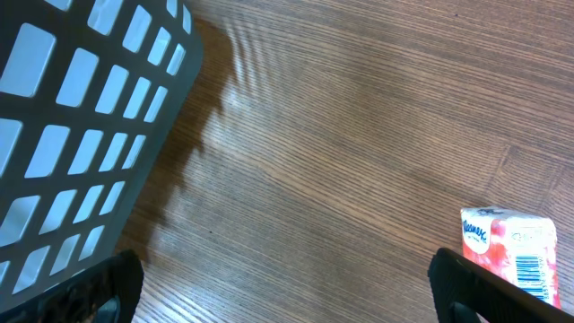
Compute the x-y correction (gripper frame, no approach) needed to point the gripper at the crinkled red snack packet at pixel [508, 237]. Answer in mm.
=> It's 126 mm to the right and 37 mm down in the gripper's frame.
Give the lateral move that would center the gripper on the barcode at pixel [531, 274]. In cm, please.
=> Close to 13.5 cm to the right.
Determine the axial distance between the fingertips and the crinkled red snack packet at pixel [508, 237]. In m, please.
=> Close to 0.057 m.
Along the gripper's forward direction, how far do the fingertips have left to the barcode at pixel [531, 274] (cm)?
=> About 4.5 cm.
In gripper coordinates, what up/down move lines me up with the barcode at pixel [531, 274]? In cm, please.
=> The TCP, moving up or down in gripper coordinates to center on the barcode at pixel [531, 274], needs to go 5.4 cm down.
